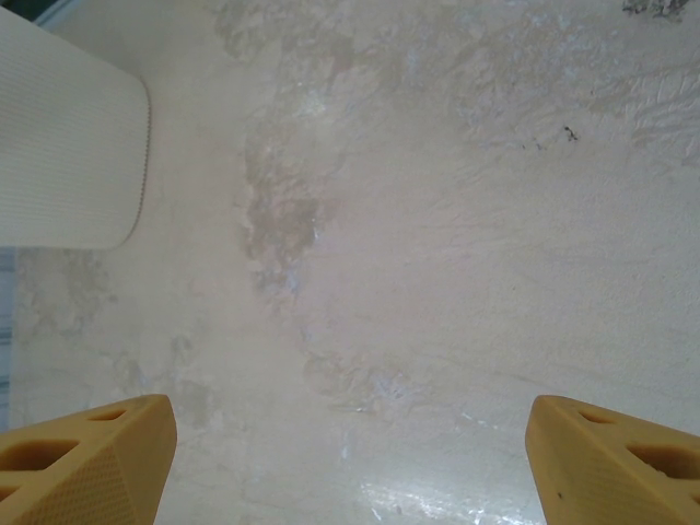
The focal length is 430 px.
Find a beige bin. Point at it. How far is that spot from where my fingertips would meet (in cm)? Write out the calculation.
Where the fingertips would meet: at (350, 415), depth ≈ 9.4 cm
Beige bin: at (73, 112), depth ≈ 39.5 cm
Forward = object depth − fingertip depth = 39.5 − 9.4 = 30.1 cm
Right of the fingertips ≈ -25.4 cm
Down from the fingertips ≈ -17.1 cm
Distance = √(forward² + right² + down²) = √(30.1² + (-25.4)² + (-17.1)²) = 42.9 cm
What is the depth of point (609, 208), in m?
0.228
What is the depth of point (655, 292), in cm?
21.4
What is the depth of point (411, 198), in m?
0.291
